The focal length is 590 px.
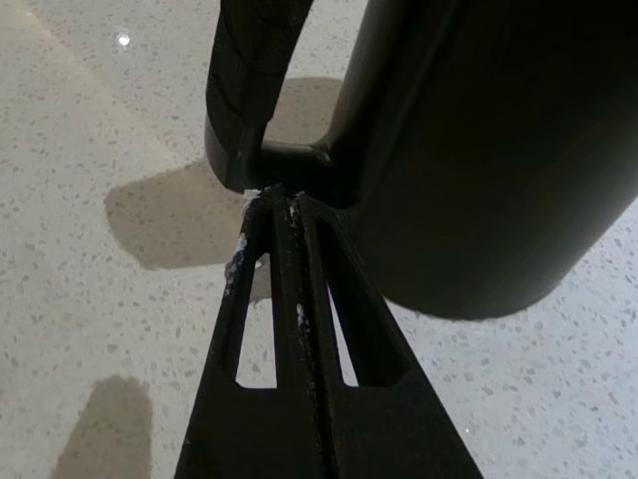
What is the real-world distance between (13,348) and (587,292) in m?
0.26

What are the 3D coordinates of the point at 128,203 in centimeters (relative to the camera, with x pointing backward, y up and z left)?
(-27.9, 1.8, 9.3)

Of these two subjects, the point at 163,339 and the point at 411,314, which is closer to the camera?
the point at 163,339

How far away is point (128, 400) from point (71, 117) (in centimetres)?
16.0

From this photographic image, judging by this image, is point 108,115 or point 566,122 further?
point 108,115

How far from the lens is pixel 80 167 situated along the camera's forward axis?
0.28 m

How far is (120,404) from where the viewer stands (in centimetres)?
22.8

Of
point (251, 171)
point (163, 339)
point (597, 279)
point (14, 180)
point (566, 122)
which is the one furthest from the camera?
point (597, 279)

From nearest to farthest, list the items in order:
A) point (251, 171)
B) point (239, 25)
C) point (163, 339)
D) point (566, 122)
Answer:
point (239, 25) → point (566, 122) → point (251, 171) → point (163, 339)

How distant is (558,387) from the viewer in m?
0.27

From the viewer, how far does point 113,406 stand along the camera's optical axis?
8.94 inches

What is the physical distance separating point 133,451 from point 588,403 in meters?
0.19

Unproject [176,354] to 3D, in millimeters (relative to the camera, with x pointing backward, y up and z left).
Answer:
(-244, -49, 61)

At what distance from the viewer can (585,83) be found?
169 mm

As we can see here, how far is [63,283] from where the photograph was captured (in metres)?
0.25

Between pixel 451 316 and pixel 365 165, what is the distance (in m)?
0.09

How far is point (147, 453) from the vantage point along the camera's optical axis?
221mm

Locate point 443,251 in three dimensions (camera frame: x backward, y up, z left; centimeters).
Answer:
(-23.8, -0.5, -4.7)

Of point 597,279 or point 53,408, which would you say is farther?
point 597,279

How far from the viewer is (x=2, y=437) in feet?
0.70

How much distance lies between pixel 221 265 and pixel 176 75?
0.13m

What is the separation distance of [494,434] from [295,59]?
0.750ft

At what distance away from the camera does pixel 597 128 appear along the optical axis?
182 millimetres
